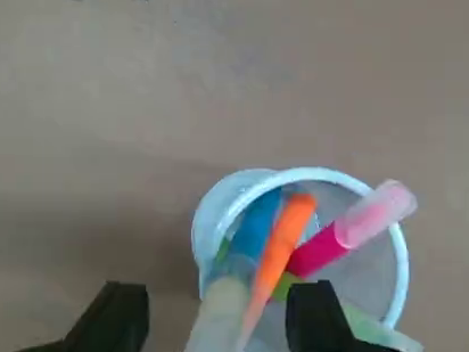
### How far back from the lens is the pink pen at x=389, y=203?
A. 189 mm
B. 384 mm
A. 189 mm

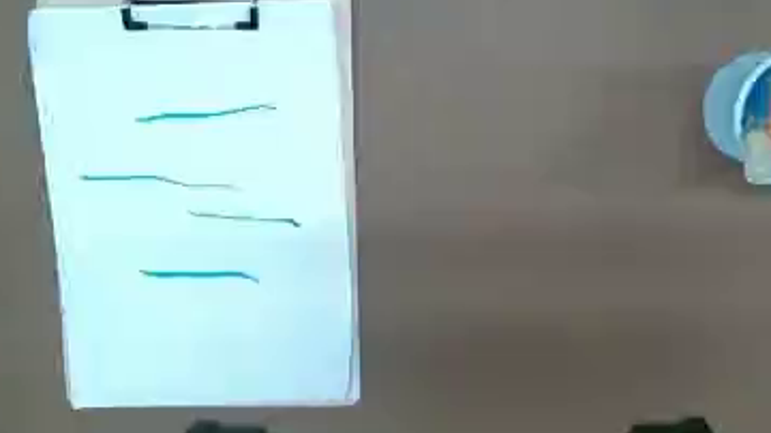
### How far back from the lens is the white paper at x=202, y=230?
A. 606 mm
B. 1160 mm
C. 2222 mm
A. 606 mm

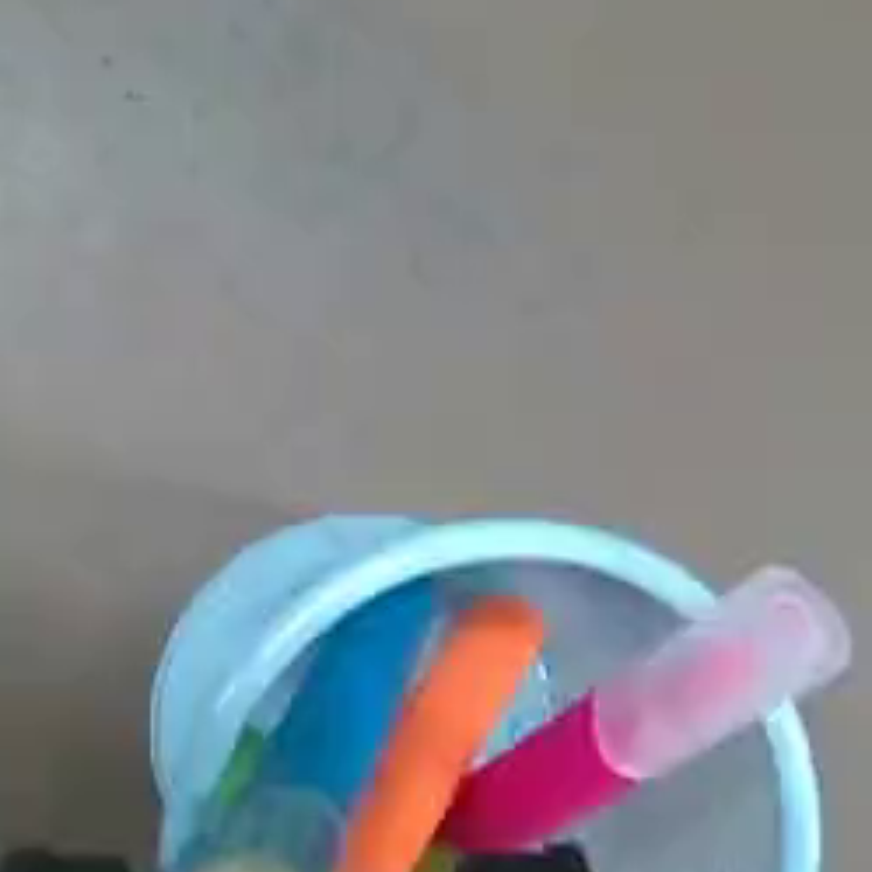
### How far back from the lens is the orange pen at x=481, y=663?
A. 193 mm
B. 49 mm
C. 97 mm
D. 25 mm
A. 193 mm

